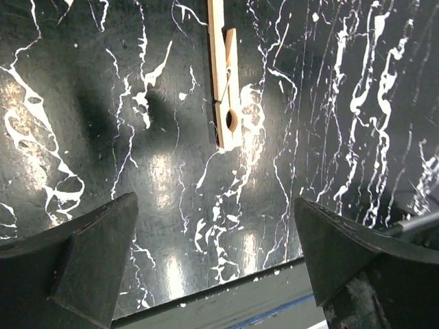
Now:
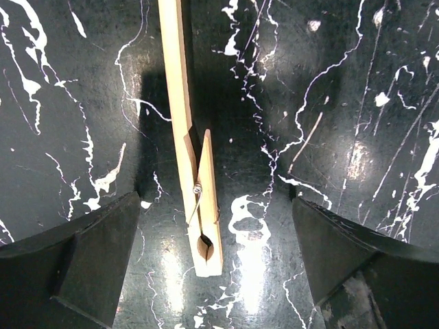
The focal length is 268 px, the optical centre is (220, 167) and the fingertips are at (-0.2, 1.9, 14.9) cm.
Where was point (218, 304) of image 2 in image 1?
[231, 190]
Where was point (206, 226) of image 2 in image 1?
[232, 101]
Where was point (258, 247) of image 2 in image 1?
[257, 129]
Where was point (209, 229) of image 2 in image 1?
[235, 104]
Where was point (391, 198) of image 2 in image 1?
[325, 84]
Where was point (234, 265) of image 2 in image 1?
[242, 148]
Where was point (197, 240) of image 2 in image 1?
[226, 115]
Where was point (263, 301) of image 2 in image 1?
[261, 180]
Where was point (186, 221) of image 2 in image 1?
[219, 99]
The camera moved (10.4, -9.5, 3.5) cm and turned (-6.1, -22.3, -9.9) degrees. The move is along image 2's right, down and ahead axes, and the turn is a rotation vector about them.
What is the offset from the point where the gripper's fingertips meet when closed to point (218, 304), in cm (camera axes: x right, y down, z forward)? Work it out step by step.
Match in image 1: (231, 190)
Lens distortion: small
With the camera's turn undone = (231, 190) rotated by (6.1, 22.3, 9.9) degrees = (340, 173)
Disparity in y = 173 - 304 = -131 px
Pixels from centre = 173 - 167 = 6 px
Depth = (focal length * move down - pixels from centre * move ahead) / disparity = (268 * (-9.5) - 6 * 3.5) / (-131) = (-2546 - 21) / (-131) = -2567 / (-131) = 19.6 cm
Right of the camera ≈ -0.1 cm
Down from the camera ≈ 10.2 cm
From the fingertips = (right, down, depth) - fingertips = (-0.1, 10.2, 19.6) - (-0.2, 1.9, 14.9) = (0.1, 8.3, 4.7) cm
Would closing now pinch that exact spot? no
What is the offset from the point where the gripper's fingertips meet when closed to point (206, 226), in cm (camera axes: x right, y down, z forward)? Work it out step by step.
Match in image 1: (232, 101)
Lens distortion: small
With the camera's turn undone = (232, 101) rotated by (6.1, 22.3, 9.9) degrees = (363, 74)
Disparity in x = 363 - 206 = 157 px
Pixels from centre = 363 - 220 = 143 px
Depth = (focal length * move right - pixels from centre * move ahead) / disparity = (268 * 10.4 - 143 * 3.5) / 157 = (2787.2 - 500.5) / 157 = 2286.7 / 157 = 14.6 cm
Right of the camera = (x - centre x) * depth / focal length = (206 - 220) * 14.6 / 268 = -0.8 cm
Down from the camera = (y - centre y) * depth / focal length = (226 - 167) * 14.6 / 268 = 3.2 cm
From the fingertips = (right, down, depth) - fingertips = (-0.8, 3.2, 14.6) - (-0.2, 1.9, 14.9) = (-0.6, 1.3, -0.3) cm
Would closing now pinch that exact spot? yes
